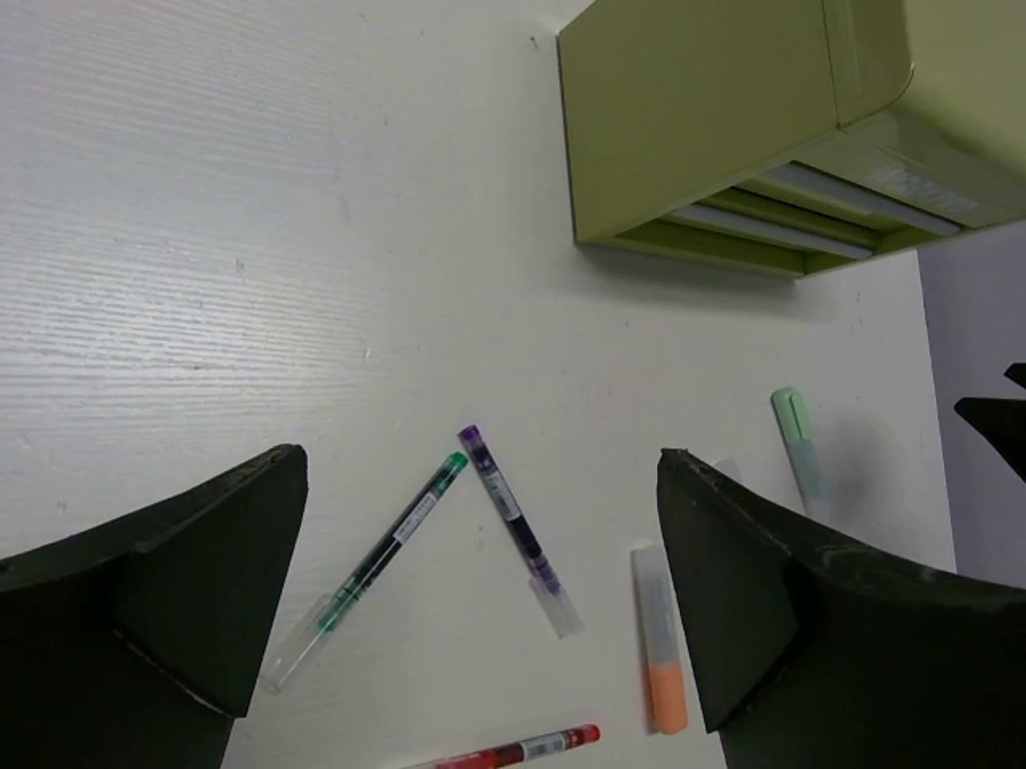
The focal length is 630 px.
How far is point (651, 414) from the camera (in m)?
0.444
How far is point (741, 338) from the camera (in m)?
0.518
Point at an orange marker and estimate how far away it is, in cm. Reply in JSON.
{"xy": [650, 559], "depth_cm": 42.5}
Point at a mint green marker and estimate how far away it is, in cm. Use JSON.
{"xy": [789, 404], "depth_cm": 52.8}
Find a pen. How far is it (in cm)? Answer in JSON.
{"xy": [585, 736], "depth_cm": 37.1}
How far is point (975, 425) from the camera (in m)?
0.447
